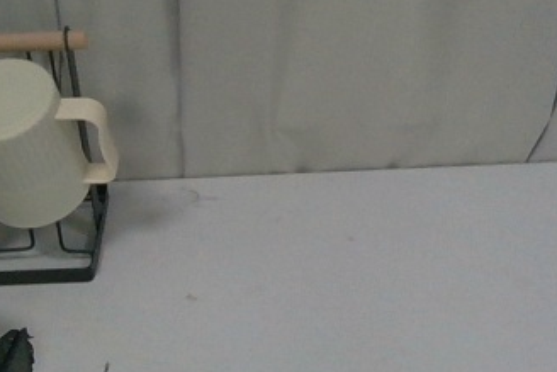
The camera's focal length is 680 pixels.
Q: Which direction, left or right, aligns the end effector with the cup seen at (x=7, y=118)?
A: Left
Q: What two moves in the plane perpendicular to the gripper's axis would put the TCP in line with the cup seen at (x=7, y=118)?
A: Left by 0.146 m; down by 0.109 m
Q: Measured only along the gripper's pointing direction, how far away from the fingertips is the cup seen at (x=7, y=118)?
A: 0.312 m
